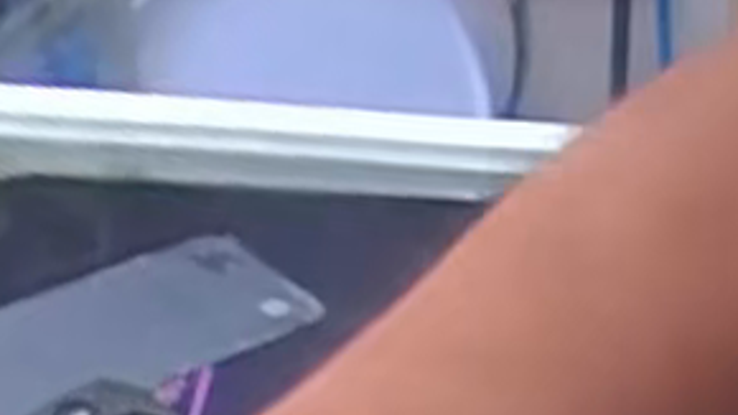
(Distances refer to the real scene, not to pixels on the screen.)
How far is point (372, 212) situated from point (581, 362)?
40.0cm

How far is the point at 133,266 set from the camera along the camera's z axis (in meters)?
0.626

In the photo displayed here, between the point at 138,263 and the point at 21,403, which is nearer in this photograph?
the point at 21,403

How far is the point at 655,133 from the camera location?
0.328 m

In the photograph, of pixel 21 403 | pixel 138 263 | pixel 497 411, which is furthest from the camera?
pixel 138 263

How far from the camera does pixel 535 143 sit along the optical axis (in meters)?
0.711

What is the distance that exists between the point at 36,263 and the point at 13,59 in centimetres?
134.6

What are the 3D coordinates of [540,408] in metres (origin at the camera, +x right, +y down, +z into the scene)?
(0.026, 0.031, 0.270)

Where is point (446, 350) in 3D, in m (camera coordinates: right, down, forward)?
(0.012, 0.022, 0.276)

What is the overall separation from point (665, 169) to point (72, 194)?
0.404m

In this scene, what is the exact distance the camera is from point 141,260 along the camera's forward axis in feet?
2.061

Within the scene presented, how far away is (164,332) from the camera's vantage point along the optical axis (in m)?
0.593

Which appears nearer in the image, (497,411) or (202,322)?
(497,411)

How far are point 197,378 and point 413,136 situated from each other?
187 millimetres

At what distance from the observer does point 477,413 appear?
0.265 meters

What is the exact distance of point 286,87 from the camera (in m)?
2.547

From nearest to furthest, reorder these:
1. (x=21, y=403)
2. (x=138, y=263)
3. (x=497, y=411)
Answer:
1. (x=497, y=411)
2. (x=21, y=403)
3. (x=138, y=263)

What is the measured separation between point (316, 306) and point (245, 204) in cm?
7.3

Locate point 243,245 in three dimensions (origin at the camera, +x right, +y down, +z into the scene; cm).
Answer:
(-4.5, 1.4, 63.3)

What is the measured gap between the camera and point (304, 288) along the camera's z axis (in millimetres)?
615

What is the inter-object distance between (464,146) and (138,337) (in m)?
0.181

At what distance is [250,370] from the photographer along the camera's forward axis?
58.2cm
